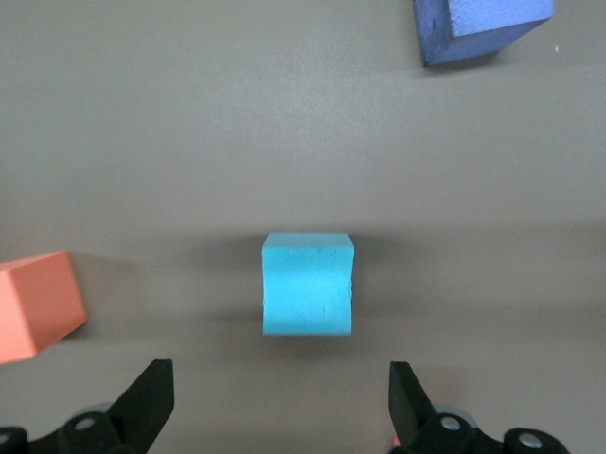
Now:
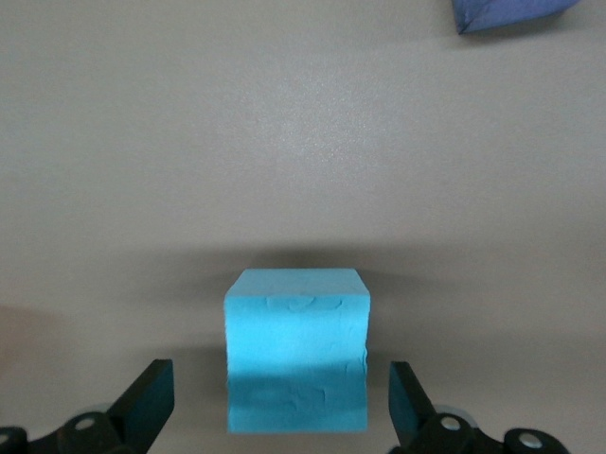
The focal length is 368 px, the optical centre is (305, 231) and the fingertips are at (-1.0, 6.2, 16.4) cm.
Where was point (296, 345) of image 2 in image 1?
[307, 278]
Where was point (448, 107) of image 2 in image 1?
[415, 119]
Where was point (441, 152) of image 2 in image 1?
[410, 151]
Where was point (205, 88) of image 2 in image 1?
[241, 103]
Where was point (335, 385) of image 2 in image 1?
[331, 304]
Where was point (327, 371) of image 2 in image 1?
[326, 295]
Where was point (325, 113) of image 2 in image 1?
[327, 123]
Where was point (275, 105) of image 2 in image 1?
[291, 116]
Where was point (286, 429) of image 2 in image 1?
[300, 331]
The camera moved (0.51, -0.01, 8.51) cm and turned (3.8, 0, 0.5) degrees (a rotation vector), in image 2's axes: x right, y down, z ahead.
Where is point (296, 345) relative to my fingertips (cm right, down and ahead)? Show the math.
Same point in image 1: (307, 278)
Lens distortion: small
Without the rotation = (307, 278) rotated by (-3.8, 0, -0.5) degrees = (308, 303)
Disparity in y = 303 - 345 = -42 px
Pixels from centre = 303 - 231 = 72 px
Depth = (focal length * move down - pixels from centre * move ahead) / disparity = (368 * (-0.01) - 72 * 8.51) / (-42) = (-3.68 - 612.72) / (-42) = -616.4 / (-42) = 14.7 cm
Right of the camera = (x - centre x) * depth / focal length = (296 - 305) * 14.7 / 368 = -0.4 cm
Down from the camera = (y - centre y) * depth / focal length = (345 - 231) * 14.7 / 368 = 4.6 cm
Offset = (right, down, depth) - fingertips = (-0.4, 4.6, 14.7) - (-1.0, 6.2, 16.4) = (0.6, -1.6, -1.7) cm
Would the fingertips close on that exact spot? maybe
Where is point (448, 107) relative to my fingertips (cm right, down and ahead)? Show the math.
Same point in image 1: (415, 119)
Lens distortion: small
Without the rotation = (415, 119) rotated by (-3.8, 0, -0.5) degrees = (412, 144)
Disparity in y = 144 - 107 = 37 px
Pixels from centre = 144 - 231 = -87 px
Depth = (focal length * move down - pixels from centre * move ahead) / disparity = (368 * (-0.01) - (-87) * 8.51) / 37 = (-3.68 - (-740.37)) / 37 = 736.69 / 37 = 19.9 cm
Right of the camera = (x - centre x) * depth / focal length = (448 - 305) * 19.9 / 368 = 7.7 cm
Down from the camera = (y - centre y) * depth / focal length = (107 - 231) * 19.9 / 368 = -6.7 cm
Offset = (right, down, depth) - fingertips = (7.7, -6.7, 19.9) - (-1.0, 6.2, 16.4) = (8.7, -12.9, 3.5) cm
Would the fingertips close on that exact spot? no
